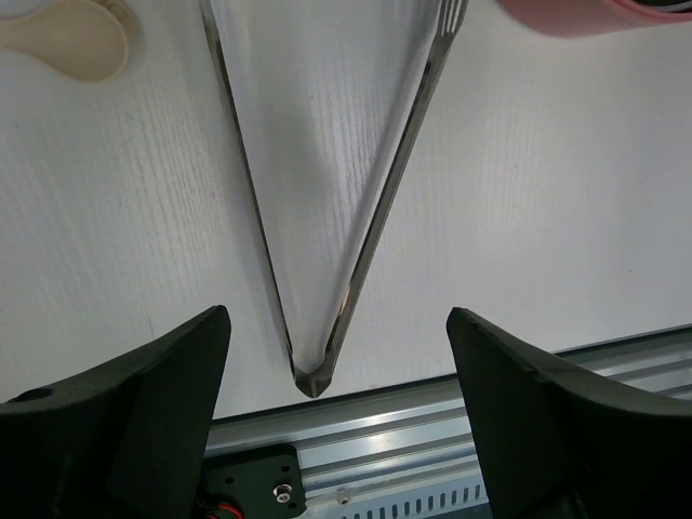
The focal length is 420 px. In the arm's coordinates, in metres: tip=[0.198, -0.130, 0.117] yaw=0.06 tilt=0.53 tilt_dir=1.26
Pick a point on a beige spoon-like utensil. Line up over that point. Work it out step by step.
Beige spoon-like utensil: at (76, 37)
Going straight down, the gripper lands at: (306, 230)
Offset right in the image ≈ -0.100 m
Offset up in the image ≈ 0.096 m
Image right, in the arm's axes = (cos(yaw), sin(yaw)) = (cos(0.06), sin(0.06)) = (0.998, 0.060)
Image up, in the arm's axes = (-sin(yaw), cos(yaw)) = (-0.060, 0.998)
Move = offset right * image right + offset up * image up = -0.100 * (0.998, 0.060) + 0.096 * (-0.060, 0.998) = (-0.106, 0.090) m
Goal = tip + move = (0.198, -0.130) + (-0.106, 0.090) = (0.092, -0.040) m
Length of the move = sqrt((-0.106)^2 + 0.090^2) = 0.139 m
Lined up before moving (within 0.02 m)? 0.139 >= 0.02, so no
